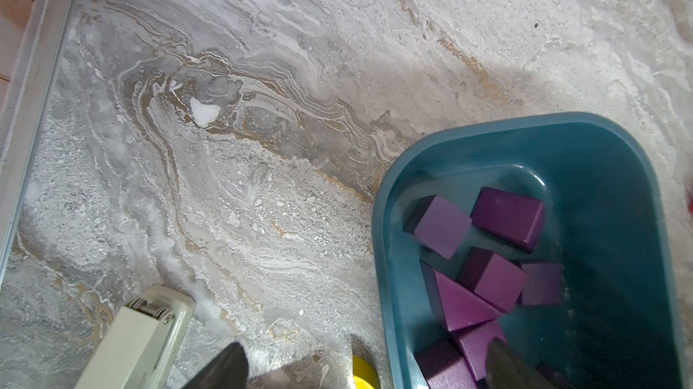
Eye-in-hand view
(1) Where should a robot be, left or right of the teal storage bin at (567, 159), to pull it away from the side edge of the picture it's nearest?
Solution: left
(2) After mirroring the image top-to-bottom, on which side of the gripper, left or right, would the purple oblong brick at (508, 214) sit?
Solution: right
